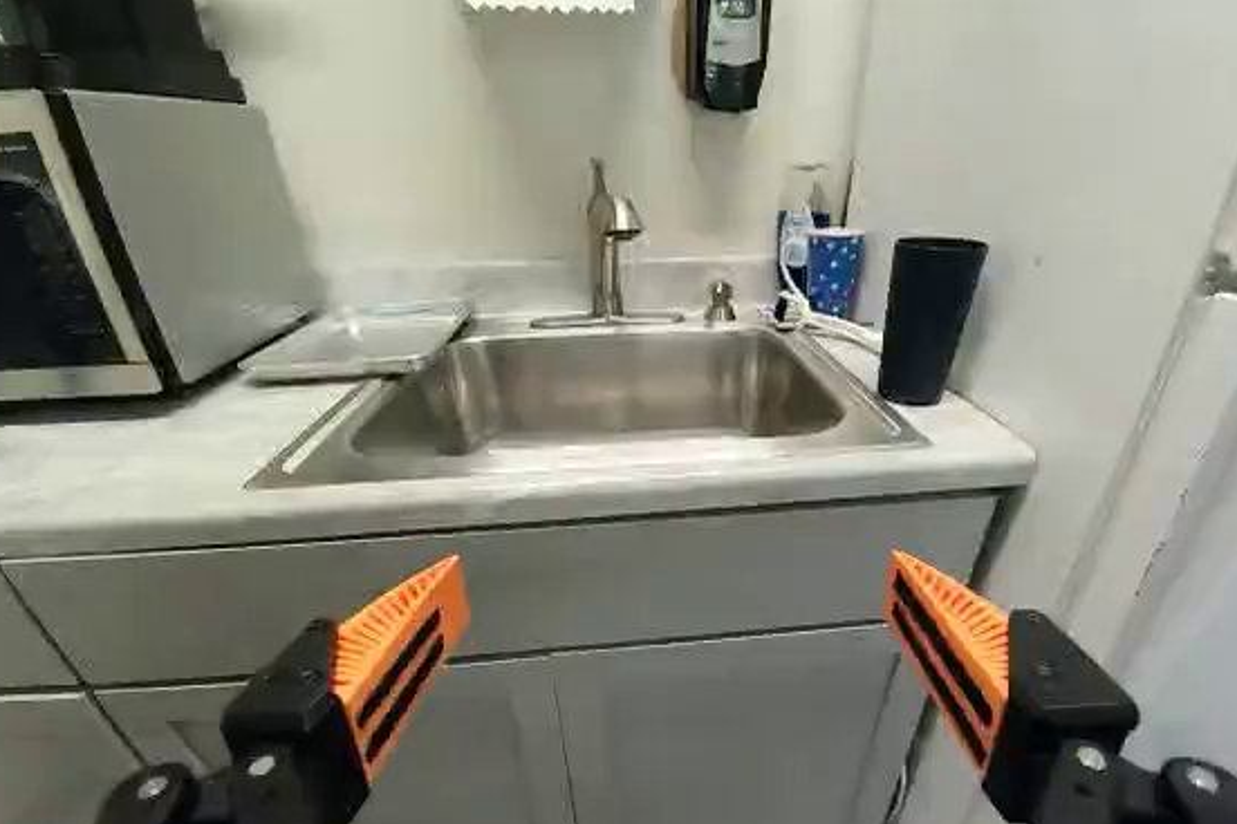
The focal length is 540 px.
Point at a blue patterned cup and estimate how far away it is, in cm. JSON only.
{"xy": [836, 247], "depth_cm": 82.6}
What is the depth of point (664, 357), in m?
0.903
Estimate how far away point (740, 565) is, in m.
0.530
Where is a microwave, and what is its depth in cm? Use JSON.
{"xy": [119, 251], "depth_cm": 52.8}
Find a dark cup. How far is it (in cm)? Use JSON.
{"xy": [935, 269], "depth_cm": 52.5}
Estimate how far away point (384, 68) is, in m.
0.805
